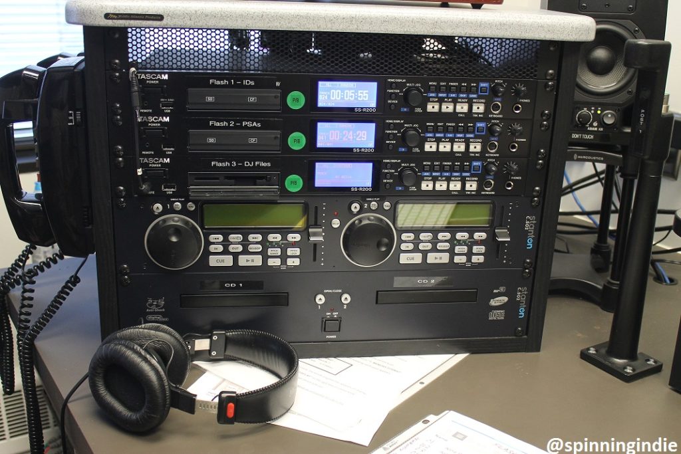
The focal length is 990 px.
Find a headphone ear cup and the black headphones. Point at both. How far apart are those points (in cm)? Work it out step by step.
Headphone ear cup: at (130, 385), depth ~ 101.1 cm
Black headphones: at (166, 366), depth ~ 104.9 cm
Gap in the image plane ~ 3.4 cm
Depth gap = 104.9 - 101.1 = 3.8 cm
Total distance = sqrt(gap in the image plane**2 + depth gap**2) = sqrt(3.4**2 + 3.8**2) = 5.1 cm
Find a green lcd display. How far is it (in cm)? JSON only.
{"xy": [255, 216], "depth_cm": 111.3}
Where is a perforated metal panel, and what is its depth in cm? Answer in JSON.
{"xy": [332, 52], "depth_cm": 107.7}
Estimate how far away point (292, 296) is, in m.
1.142
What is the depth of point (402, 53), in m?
1.087
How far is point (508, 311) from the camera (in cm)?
118.6
